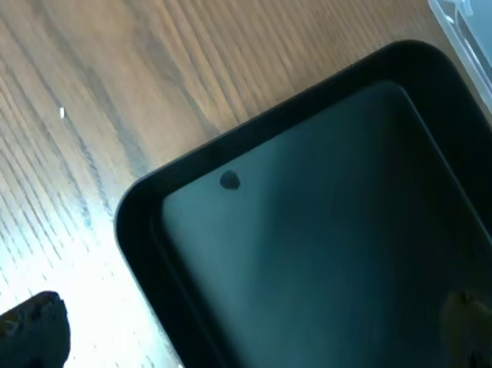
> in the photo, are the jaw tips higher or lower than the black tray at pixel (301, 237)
lower
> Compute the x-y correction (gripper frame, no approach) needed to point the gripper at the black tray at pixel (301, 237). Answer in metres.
right: 0.028, down: 0.079
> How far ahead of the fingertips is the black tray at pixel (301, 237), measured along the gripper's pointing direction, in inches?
5.4
